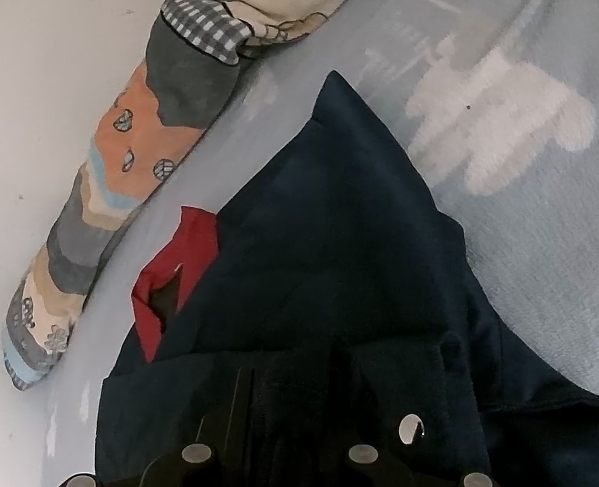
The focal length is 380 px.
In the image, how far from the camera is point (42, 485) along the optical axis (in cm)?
76.8

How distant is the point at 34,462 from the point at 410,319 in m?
1.27

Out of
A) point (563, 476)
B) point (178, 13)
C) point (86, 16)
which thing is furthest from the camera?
point (86, 16)

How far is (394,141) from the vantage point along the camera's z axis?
21.2 cm

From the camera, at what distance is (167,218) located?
20.54 inches

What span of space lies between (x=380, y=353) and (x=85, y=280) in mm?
729

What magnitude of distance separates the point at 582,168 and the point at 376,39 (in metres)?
0.23

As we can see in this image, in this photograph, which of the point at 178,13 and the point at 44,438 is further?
the point at 44,438

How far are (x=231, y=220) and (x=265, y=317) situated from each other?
0.12m

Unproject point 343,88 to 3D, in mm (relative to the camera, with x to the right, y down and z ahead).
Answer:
(32, -111, 251)

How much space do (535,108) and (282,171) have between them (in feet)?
0.61

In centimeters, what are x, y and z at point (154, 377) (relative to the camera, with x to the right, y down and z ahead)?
(-13.9, 12.7, 32.5)

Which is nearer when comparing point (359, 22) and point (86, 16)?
point (359, 22)

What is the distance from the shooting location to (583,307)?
0.13 meters

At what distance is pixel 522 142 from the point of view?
0.17 m

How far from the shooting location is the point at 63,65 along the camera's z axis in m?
0.82

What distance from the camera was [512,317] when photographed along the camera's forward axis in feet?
0.49

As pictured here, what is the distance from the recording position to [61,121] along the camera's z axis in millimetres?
934

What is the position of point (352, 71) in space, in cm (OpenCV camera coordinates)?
(4.9, -15.5, 31.2)

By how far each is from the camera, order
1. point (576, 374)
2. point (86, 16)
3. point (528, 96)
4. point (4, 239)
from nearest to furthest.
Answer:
1. point (576, 374)
2. point (528, 96)
3. point (86, 16)
4. point (4, 239)

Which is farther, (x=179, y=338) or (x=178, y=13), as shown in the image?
(x=178, y=13)

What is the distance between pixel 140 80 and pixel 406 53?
439 mm

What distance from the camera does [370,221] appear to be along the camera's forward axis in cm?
20.4
